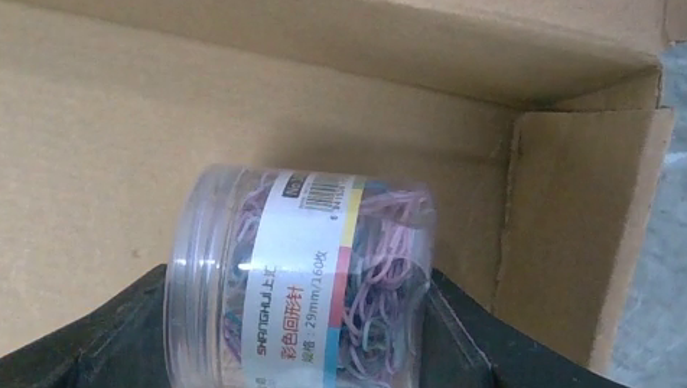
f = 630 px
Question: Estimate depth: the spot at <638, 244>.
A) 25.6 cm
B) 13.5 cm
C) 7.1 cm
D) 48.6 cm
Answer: B) 13.5 cm

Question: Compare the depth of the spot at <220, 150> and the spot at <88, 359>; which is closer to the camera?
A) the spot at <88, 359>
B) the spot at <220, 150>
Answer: A) the spot at <88, 359>

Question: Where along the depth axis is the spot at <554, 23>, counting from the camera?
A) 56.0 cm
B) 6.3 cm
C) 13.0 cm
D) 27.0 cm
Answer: C) 13.0 cm

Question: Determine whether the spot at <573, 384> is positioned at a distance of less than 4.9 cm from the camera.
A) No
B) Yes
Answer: A) No

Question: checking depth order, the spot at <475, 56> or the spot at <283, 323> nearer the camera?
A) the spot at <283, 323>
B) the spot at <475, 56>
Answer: A) the spot at <283, 323>

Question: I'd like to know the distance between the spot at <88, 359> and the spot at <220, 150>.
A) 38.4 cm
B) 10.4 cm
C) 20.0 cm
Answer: B) 10.4 cm

